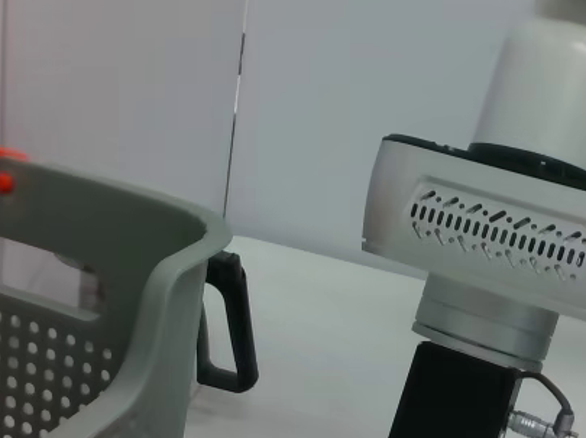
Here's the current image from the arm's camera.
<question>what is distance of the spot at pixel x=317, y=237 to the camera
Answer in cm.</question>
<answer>95.4 cm.</answer>
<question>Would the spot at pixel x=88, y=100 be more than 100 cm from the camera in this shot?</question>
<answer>No.</answer>
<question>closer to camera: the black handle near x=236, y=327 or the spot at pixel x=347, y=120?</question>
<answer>The black handle near x=236, y=327.</answer>
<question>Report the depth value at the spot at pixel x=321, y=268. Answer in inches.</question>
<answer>35.3 in.</answer>
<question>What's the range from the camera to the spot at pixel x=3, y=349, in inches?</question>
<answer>16.1 in.</answer>
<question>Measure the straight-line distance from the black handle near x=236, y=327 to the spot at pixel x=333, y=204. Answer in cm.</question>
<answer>38.4 cm.</answer>
